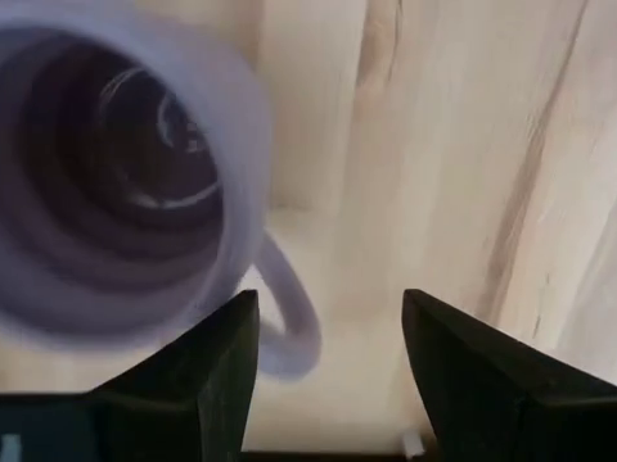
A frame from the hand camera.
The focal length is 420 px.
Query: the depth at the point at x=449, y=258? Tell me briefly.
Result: Close to 0.223 m.
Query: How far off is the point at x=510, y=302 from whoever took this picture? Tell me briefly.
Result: Around 0.238 m.
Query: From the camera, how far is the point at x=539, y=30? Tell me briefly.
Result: About 0.176 m.
